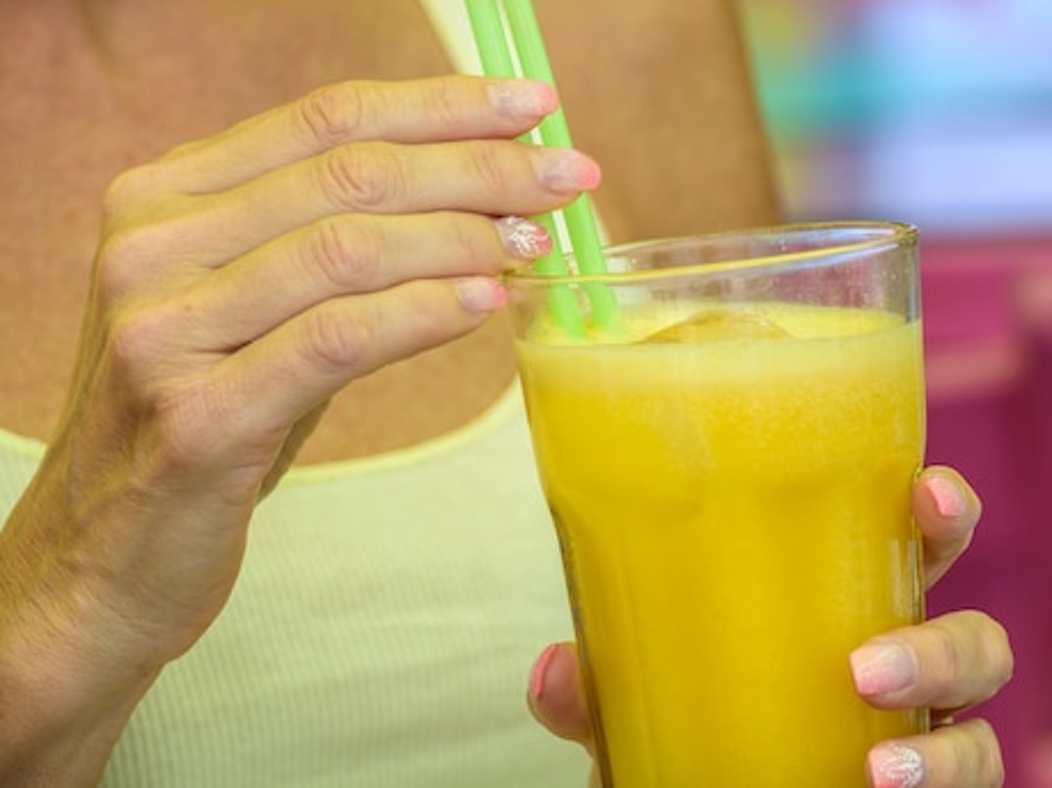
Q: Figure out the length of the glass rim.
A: 0.081 metres
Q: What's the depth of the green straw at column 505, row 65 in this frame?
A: 0.627 metres
